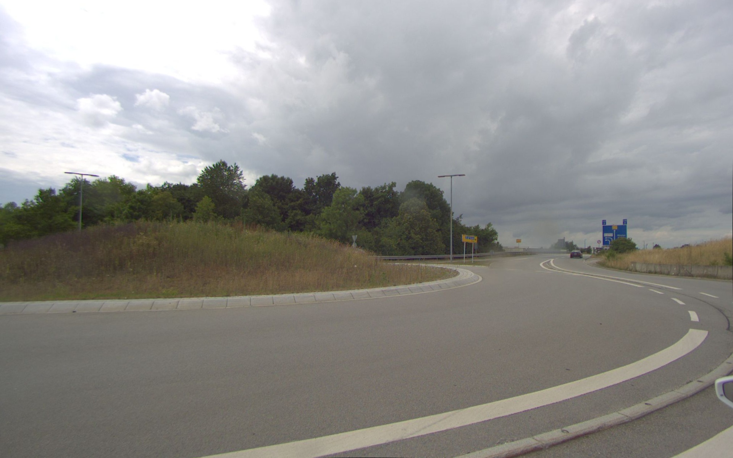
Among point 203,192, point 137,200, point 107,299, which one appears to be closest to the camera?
point 107,299

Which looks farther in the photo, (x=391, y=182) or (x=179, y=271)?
(x=391, y=182)

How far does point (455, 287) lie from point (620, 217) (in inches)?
2667

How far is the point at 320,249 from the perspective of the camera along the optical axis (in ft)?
60.1

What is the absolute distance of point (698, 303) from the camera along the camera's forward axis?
985 centimetres

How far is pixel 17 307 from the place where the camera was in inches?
310

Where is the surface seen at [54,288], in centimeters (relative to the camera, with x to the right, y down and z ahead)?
(-846, 146, 1010)

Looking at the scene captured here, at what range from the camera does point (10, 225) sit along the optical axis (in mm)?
57324

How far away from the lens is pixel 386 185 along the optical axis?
64664 millimetres

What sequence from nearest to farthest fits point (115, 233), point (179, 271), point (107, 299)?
point (107, 299)
point (179, 271)
point (115, 233)

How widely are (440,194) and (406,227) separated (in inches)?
846

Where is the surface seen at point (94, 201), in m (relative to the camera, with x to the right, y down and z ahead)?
(-46.70, -4.99, 63.90)

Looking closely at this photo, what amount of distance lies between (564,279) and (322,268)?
10398 mm

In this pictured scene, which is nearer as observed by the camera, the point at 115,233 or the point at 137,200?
the point at 115,233

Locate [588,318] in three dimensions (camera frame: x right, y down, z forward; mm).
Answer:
(4466, 1692, 7674)

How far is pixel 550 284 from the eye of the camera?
45.3 ft

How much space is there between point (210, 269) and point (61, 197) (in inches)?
2638

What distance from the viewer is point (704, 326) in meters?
6.89

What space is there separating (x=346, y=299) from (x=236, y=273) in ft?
20.6

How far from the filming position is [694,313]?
8.23 meters

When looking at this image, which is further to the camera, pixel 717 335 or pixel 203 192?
pixel 203 192

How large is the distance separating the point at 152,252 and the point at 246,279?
4787 millimetres

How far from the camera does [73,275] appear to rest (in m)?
12.9
